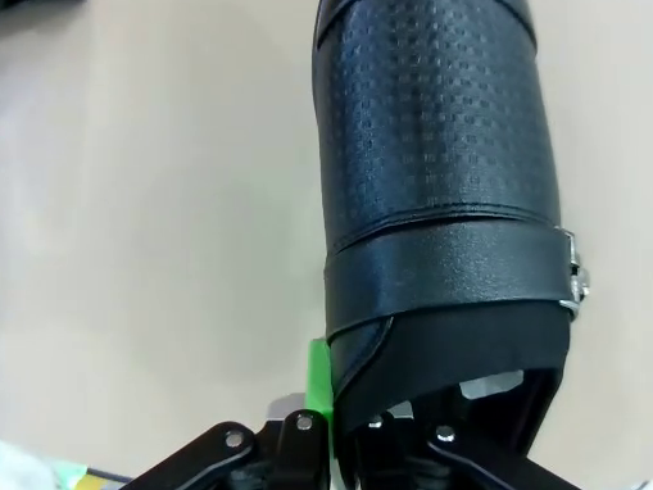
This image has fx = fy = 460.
(1) How far is the spot at (589, 186) from where the picture was taken in centimeters? Digits only.
Solution: 27.1
(2) What distance separates the spot at (243, 361) from the camera in centimeters? Digits only.
Solution: 31.8
(3) Note to self: check how much farther the spot at (71, 180) is from the camera than the spot at (427, 175). (in centimeters) Digits only.
Solution: 21.2
(4) what depth is the spot at (236, 399) at
(in centimeters) Digits only.
Solution: 32.5
(5) What's the z-distance of the spot at (376, 68) from the camera in centimeters? Digits only.
Solution: 10.4
